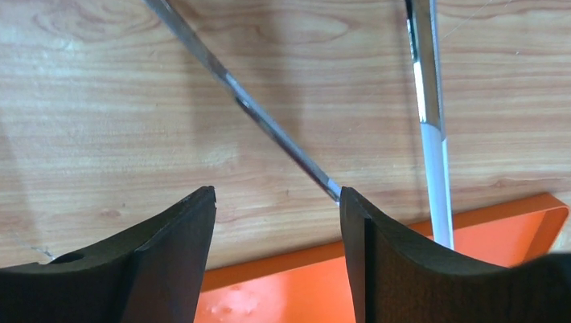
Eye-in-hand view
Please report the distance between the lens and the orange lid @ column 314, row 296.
around 10.6 inches
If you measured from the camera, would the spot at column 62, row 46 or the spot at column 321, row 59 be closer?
the spot at column 62, row 46
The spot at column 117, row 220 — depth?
around 7.4 inches
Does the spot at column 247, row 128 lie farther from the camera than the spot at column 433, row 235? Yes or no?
no
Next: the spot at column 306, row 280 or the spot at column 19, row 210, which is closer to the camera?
the spot at column 19, row 210
